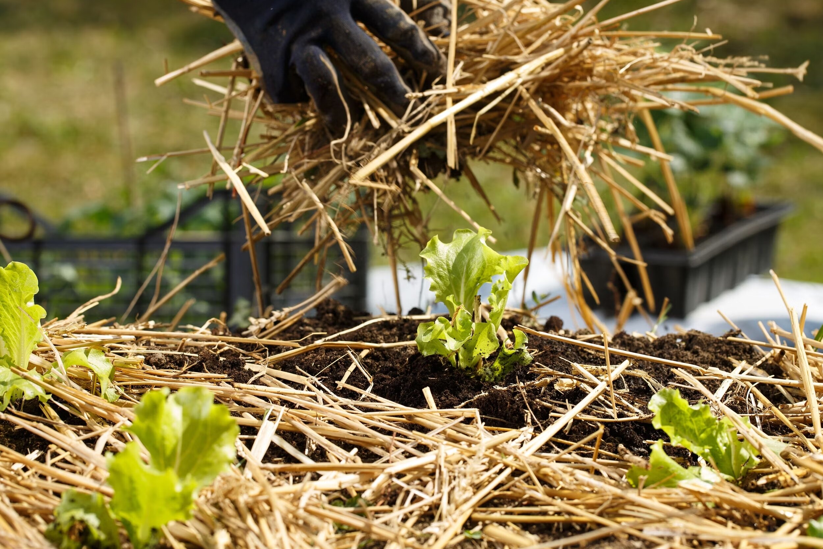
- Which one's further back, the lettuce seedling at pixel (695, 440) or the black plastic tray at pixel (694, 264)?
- the black plastic tray
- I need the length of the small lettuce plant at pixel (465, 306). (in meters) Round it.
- 0.11 metres
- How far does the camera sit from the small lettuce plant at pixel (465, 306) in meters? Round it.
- 0.78 metres
